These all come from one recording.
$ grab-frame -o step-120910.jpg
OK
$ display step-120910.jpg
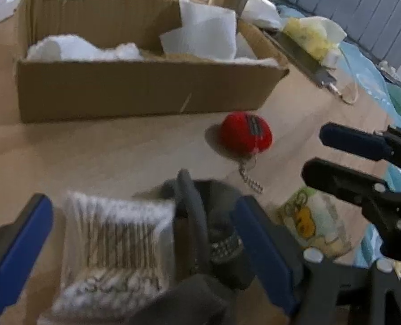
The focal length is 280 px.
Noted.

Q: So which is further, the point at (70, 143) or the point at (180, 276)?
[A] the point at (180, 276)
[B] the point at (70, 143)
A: [B]
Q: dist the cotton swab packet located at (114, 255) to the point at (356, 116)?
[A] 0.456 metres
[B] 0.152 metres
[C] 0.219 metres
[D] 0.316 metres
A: [A]
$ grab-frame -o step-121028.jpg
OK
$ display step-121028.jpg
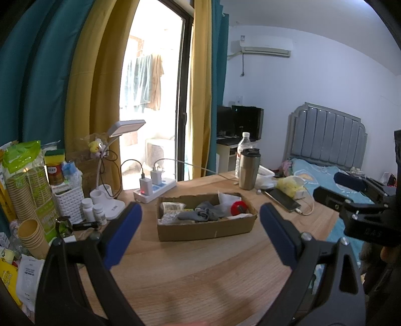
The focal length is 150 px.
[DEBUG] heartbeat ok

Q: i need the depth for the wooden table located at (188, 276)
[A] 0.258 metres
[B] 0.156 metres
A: [A]
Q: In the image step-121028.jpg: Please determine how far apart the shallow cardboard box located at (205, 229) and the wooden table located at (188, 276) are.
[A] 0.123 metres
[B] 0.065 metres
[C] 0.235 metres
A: [A]
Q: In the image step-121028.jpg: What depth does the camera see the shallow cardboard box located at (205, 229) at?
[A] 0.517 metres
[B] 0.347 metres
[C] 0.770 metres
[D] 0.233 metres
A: [B]
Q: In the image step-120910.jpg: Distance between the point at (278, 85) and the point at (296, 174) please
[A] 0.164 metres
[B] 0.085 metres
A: [A]
